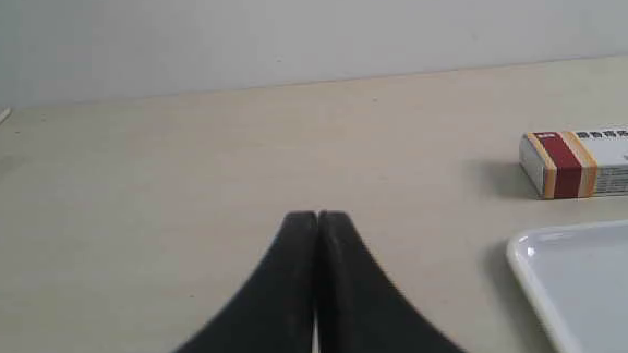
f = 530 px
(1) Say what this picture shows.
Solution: A dark gripper reaches over a mostly empty tan tabletop, with a small printed box and part of a pale tray on the right.
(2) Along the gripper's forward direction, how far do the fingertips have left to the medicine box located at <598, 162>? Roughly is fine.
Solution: 29cm.
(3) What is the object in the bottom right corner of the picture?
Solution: It is a white or light grey tray, only partly in view.
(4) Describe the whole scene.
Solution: A tan tabletop fills most of the view, with a plain pale wall behind it. On the right are a small white box with red and orange bands at one end and part of a light-coloured tray, both cut off by the edge of the picture. The dark fingers of a gripper point up from the bottom, and most of the table is bare.
